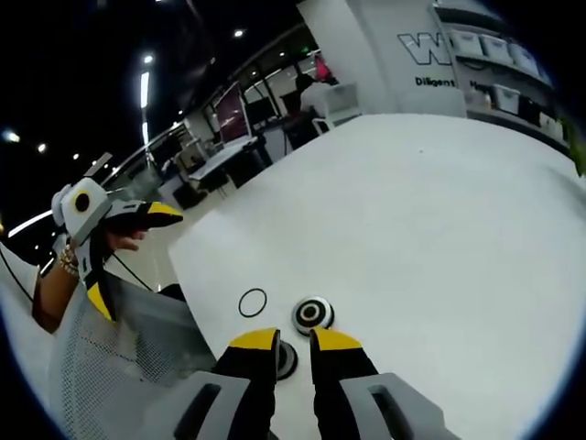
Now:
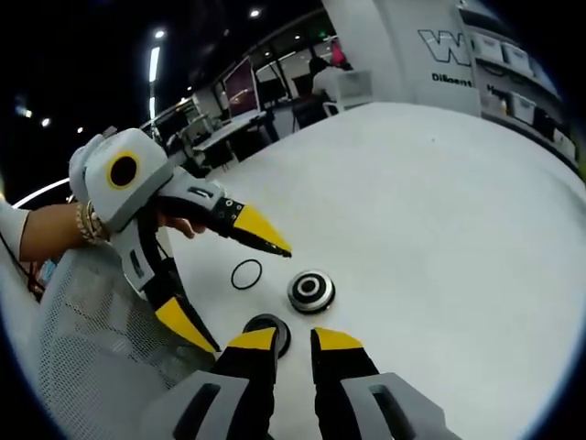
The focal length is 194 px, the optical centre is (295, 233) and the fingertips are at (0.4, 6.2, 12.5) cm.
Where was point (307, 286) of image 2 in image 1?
[308, 312]
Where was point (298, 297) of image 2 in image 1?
[301, 322]
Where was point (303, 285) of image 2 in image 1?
[305, 311]
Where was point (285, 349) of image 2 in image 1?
[292, 368]
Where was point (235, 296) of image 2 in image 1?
[244, 323]
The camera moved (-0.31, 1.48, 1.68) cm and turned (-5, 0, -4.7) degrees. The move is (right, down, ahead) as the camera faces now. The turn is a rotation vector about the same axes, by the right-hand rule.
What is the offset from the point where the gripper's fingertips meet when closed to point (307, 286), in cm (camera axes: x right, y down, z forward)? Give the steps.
In image 1: (308, 312)
Lens distortion: small
Corrected for the turn = (308, 312) rotated by (5, 0, 4.7) degrees = (302, 294)
Parallax in y = 294 - 286 = 8 px, too small to triangulate
Estimated depth ≈ 17.1 cm
Right of the camera = (x - centre x) · depth / focal length = (307 - 295) · 17.1 / 194 = 1.1 cm
Down from the camera = (y - centre y) · depth / focal length = (286 - 233) · 17.1 / 194 = 4.7 cm
From the fingertips = (right, down, depth) - fingertips = (1.1, 4.7, 17.1) - (0.4, 6.2, 12.5) = (0.7, -1.5, 4.6) cm
Would closing now pinch that exact spot? no
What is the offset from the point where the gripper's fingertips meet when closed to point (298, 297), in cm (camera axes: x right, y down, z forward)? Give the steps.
In image 1: (301, 322)
Lens distortion: small
Corrected for the turn = (301, 322) rotated by (5, 0, 4.7) degrees = (294, 302)
Parallax in y = 302 - 297 = 5 px, too small to triangulate
Estimated depth ≈ 16.6 cm
Right of the camera ≈ 0.2 cm
Down from the camera ≈ 5.7 cm
From the fingertips = (right, down, depth) - fingertips = (0.2, 5.7, 16.6) - (0.4, 6.2, 12.5) = (-0.2, -0.5, 4.1) cm
Would closing now pinch that exact spot? no
